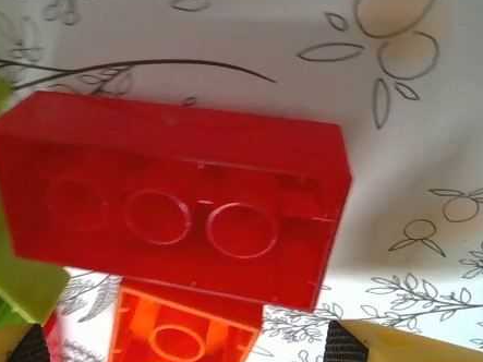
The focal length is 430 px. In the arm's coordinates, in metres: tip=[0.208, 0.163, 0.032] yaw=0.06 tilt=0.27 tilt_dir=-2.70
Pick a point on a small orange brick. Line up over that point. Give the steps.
Small orange brick: at (178, 358)
Where the gripper would land: (190, 330)
Offset right in the image ≈ -0.003 m
Offset up in the image ≈ -0.011 m
Image right, in the arm's axes = (cos(yaw), sin(yaw)) = (cos(0.06), sin(0.06)) = (0.998, 0.060)
Image up, in the arm's axes = (-sin(yaw), cos(yaw)) = (-0.060, 0.998)
Move = offset right · image right + offset up · image up = -0.003 · (0.998, 0.060) + (-0.011) · (-0.060, 0.998) = (-0.002, -0.011) m
Target = tip + move = (0.208, 0.163) + (-0.002, -0.011) = (0.206, 0.152) m
Length of the move = √((-0.002)² + (-0.011)²) = 0.011 m
Lined up before the move (within 0.02 m)? 0.011 < 0.02, so yes
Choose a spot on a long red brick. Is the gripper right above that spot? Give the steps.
Long red brick: at (168, 200)
Where the gripper would land: (190, 330)
Offset right in the image ≈ -0.004 m
Offset up in the image ≈ 0.034 m
Image right, in the arm's axes = (cos(yaw), sin(yaw)) = (cos(0.06), sin(0.06)) = (0.998, 0.060)
Image up, in the arm's axes = (-sin(yaw), cos(yaw)) = (-0.060, 0.998)
Move = offset right · image right + offset up · image up = -0.004 · (0.998, 0.060) + 0.034 · (-0.060, 0.998) = (-0.006, 0.034) m
Target = tip + move = (0.208, 0.163) + (-0.006, 0.034) = (0.202, 0.197) m
Length of the move = √((-0.006)² + 0.034²) = 0.035 m
Lined up (within 0.02 m)? 0.035 ≥ 0.02, so no
